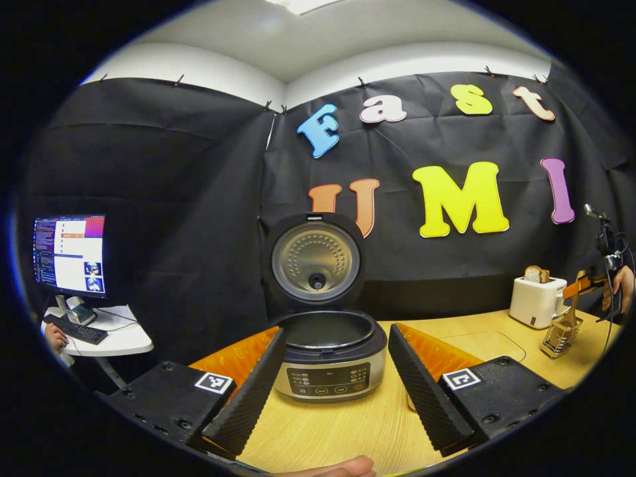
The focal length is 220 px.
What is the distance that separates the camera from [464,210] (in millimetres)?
562

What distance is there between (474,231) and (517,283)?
249mm

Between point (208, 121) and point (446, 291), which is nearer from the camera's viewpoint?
point (446, 291)

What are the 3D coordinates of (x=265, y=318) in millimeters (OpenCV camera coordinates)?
(-267, 446, 944)

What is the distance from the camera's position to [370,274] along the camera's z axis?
0.73 m

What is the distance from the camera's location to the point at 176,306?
2.354ft

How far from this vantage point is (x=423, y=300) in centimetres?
63.8

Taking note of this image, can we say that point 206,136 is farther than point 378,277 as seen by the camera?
Yes

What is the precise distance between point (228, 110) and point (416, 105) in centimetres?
94.1

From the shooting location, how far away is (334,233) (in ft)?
1.40

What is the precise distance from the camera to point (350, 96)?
0.86 meters

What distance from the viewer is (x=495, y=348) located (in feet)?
0.95

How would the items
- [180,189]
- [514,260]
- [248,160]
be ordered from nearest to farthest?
1. [514,260]
2. [180,189]
3. [248,160]

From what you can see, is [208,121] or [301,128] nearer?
[208,121]

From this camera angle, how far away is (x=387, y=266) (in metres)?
0.70

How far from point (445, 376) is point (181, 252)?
0.96 m

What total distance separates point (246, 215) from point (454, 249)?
90.1cm

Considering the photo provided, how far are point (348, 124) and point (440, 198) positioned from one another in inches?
23.36

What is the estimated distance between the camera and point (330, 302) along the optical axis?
1.461ft

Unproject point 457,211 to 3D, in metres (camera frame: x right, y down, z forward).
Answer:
(0.456, -0.103, 0.576)

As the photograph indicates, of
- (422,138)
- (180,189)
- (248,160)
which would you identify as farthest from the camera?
(248,160)

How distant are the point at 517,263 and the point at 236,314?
115.3 cm

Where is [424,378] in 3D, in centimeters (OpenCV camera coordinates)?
(4.6, 7.3, 6.6)
